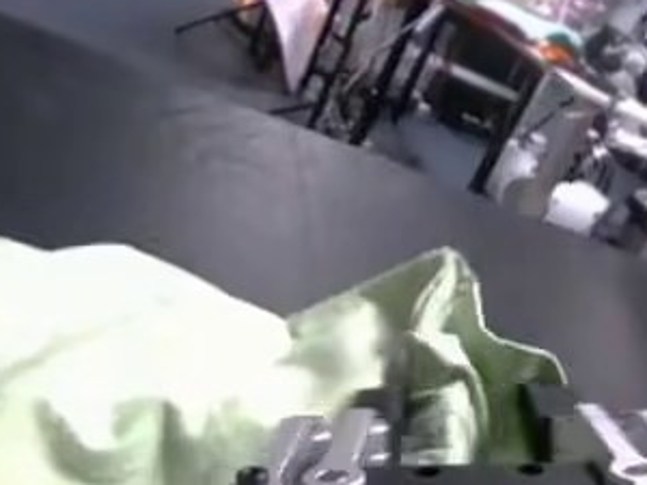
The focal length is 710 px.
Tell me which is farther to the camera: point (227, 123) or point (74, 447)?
point (227, 123)

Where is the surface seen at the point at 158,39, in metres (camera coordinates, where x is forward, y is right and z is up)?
(3.190, -0.697, 0.875)

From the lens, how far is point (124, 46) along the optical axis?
2.972 m

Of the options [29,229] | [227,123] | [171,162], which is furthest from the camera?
[227,123]

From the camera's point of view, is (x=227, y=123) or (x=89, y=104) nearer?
(x=89, y=104)

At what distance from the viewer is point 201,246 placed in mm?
399

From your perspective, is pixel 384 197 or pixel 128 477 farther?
pixel 384 197

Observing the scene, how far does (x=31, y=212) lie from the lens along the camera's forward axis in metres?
0.369

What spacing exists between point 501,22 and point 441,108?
2.171 m

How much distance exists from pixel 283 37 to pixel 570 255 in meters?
2.705

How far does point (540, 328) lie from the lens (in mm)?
474

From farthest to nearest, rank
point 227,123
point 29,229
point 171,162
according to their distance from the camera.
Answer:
point 227,123
point 171,162
point 29,229

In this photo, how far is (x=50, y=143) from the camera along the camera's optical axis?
42.9cm

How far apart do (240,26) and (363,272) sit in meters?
3.566

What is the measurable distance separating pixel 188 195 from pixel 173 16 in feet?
11.094

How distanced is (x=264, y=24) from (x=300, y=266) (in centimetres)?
310.9

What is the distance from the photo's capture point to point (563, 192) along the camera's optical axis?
2837 mm

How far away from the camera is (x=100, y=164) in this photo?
0.429 m

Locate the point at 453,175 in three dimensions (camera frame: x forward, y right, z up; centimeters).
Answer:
(322.7, 60.6, 30.9)

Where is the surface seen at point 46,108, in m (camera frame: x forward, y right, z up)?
(0.460, -0.166, 0.082)

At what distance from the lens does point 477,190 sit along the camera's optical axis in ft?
8.270

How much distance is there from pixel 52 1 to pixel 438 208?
9.512 ft

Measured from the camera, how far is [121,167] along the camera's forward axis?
436mm
